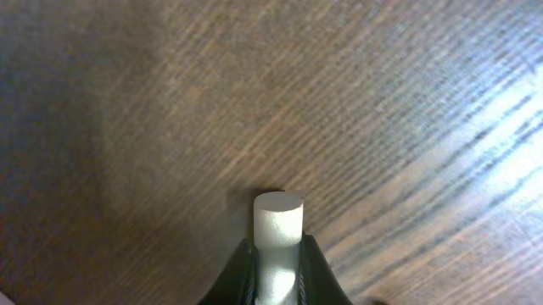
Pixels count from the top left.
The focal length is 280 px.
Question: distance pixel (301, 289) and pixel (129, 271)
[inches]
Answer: 2.9

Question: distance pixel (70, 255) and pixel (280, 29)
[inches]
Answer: 4.9

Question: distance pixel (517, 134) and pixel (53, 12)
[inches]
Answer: 6.2

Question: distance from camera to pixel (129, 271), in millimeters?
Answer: 112

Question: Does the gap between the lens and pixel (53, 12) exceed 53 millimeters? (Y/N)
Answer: Y

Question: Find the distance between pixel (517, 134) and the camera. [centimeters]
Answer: 8.2

